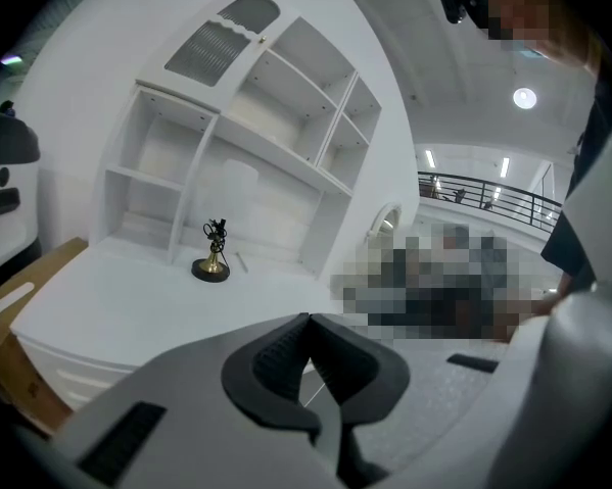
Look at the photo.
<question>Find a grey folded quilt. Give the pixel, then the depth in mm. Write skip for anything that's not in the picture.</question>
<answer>skip</answer>
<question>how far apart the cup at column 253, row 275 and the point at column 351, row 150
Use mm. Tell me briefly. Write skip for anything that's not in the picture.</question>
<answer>skip</answer>
